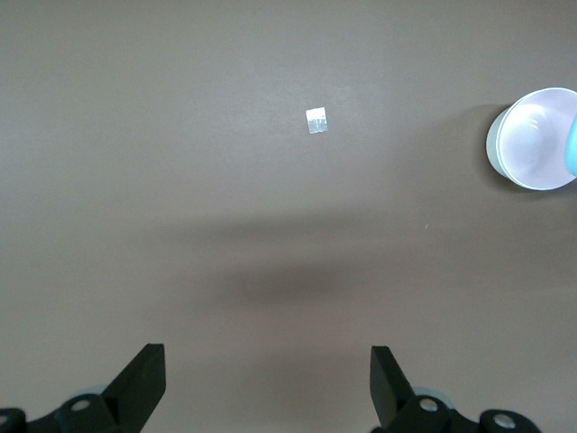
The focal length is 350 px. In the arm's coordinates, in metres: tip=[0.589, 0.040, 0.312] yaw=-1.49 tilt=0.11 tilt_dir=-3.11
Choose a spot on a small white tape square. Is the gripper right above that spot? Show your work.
Small white tape square: at (315, 120)
Where the gripper would land: (285, 219)
Gap right in the image ~ 0.043 m
Gap up in the image ~ 0.131 m
Image right, in the arm's axes = (cos(yaw), sin(yaw)) = (cos(-1.49), sin(-1.49)) = (0.081, -0.997)
Image up, in the arm's axes = (-sin(yaw), cos(yaw)) = (0.997, 0.081)
Move = gap right * image right + gap up * image up = 0.043 * (0.081, -0.997) + 0.131 * (0.997, 0.081) = (0.134, -0.032) m
Target = tip + move = (0.589, 0.040) + (0.134, -0.032) = (0.723, 0.008) m
Distance to move = sqrt(0.134**2 + (-0.032)**2) = 0.138 m
Lined up (within 0.02 m)? 0.138 >= 0.02, so no
